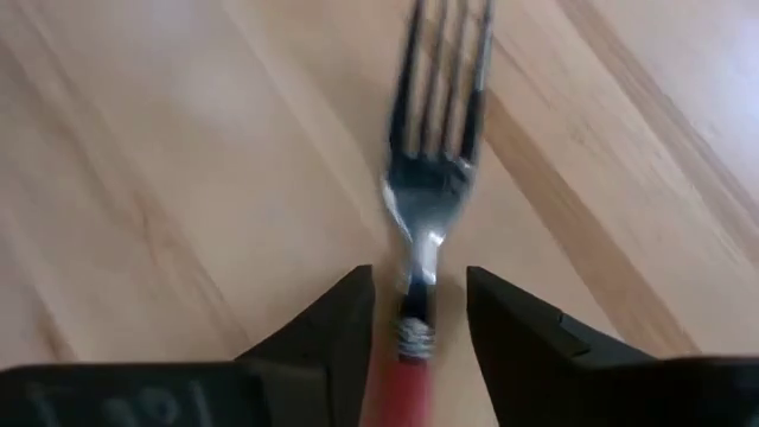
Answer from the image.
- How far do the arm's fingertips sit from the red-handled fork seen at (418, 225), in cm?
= 1.5
